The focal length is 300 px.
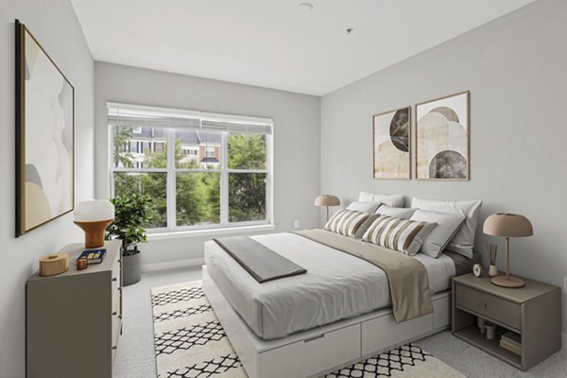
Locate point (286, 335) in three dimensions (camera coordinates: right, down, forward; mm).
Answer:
(21, 931, 1917)

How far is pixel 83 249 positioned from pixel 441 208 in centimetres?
319

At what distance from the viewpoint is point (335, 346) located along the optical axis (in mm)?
2041

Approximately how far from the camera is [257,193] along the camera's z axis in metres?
4.95

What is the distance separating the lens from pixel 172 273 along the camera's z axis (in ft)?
13.3

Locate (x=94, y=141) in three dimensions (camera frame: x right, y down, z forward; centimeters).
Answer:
(-236, -59, 374)

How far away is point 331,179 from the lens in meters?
5.04

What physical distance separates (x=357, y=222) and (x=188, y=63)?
9.37ft

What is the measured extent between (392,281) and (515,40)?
2.33 metres

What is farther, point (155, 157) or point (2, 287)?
point (155, 157)

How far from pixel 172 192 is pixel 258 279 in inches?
104

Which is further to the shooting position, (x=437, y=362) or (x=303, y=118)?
(x=303, y=118)

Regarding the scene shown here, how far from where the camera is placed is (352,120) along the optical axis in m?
4.55

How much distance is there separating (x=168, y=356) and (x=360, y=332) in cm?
143

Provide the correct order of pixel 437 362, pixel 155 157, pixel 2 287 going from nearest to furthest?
pixel 2 287 < pixel 437 362 < pixel 155 157

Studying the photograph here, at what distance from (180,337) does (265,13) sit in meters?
2.87

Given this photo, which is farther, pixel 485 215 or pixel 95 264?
pixel 485 215

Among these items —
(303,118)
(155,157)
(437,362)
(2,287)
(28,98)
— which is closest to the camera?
(2,287)

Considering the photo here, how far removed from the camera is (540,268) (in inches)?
97.8

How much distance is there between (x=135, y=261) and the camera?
3.69m

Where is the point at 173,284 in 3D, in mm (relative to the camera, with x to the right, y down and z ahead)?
(-1327, 1156, 3621)

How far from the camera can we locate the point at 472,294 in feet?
7.81

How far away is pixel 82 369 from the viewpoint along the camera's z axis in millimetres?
1634
